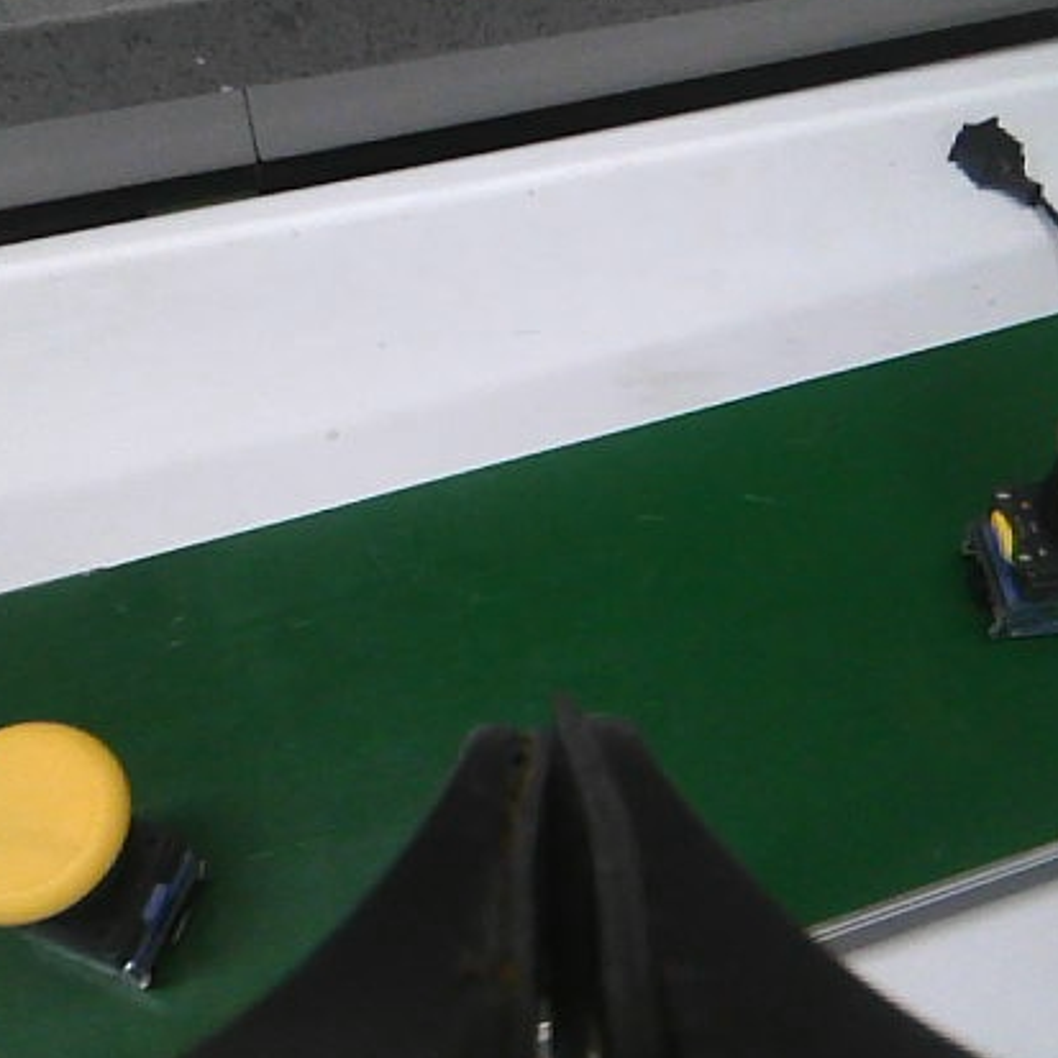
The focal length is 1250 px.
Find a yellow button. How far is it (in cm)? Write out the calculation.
Position in the image: (24, 818)
Edges: (23, 723), (23, 923)
Size in pixels = 923 − 723 = 200 px
Real size ≈ 3.8 cm
Distance = focal length × real size ÷ size in pixels = 1250 × 3.8 ÷ 200 = 23.8 cm
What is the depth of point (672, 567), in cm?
34.9
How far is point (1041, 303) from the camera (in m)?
0.482
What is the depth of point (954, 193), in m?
0.509
